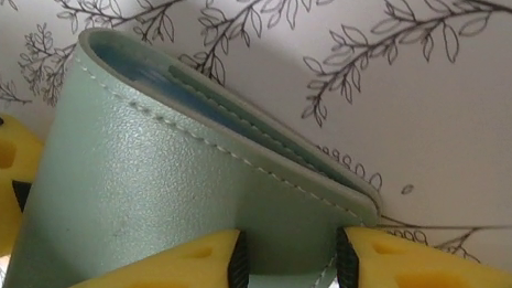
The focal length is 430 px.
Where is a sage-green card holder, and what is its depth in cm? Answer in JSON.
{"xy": [160, 160], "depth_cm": 8.6}
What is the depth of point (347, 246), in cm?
8.4
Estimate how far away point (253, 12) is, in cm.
9.8
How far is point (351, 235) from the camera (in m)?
0.084
